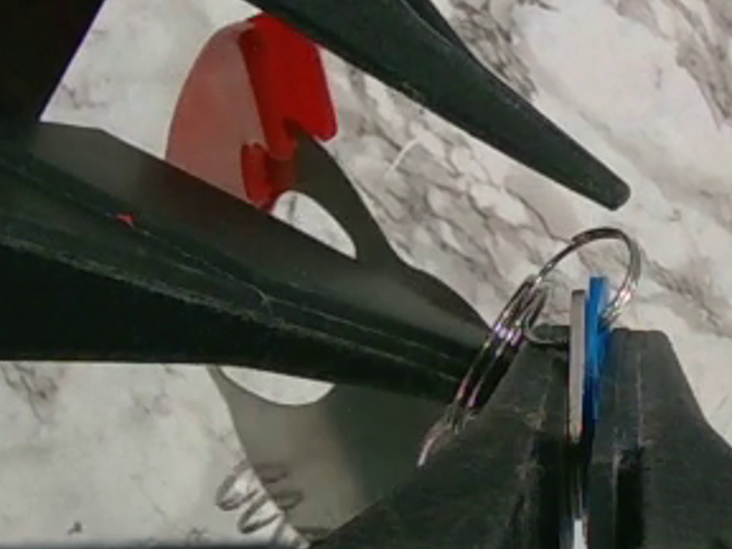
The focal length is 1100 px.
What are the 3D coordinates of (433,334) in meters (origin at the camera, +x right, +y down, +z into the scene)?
(0.009, 0.007, 0.140)

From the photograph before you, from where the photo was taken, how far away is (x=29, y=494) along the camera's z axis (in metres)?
0.50

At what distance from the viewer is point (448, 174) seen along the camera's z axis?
0.56 meters

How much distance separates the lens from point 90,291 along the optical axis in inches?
4.76

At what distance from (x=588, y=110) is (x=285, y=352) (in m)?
0.48

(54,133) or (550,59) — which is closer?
(54,133)

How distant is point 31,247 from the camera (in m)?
0.12

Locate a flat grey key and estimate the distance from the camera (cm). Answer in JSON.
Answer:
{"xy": [374, 446], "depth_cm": 16.9}

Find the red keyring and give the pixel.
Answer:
[250, 100]

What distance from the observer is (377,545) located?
0.08m

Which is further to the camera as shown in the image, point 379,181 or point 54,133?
point 379,181

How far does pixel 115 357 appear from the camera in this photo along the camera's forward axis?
126mm

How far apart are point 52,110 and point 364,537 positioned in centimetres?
45.6

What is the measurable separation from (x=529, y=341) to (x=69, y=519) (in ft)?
1.31

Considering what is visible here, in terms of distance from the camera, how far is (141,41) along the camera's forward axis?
522mm

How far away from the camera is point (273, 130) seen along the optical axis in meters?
0.18

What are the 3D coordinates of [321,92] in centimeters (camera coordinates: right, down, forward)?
(-0.6, -2.9, 18.0)

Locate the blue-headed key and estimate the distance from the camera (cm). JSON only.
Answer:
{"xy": [593, 329], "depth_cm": 13.4}
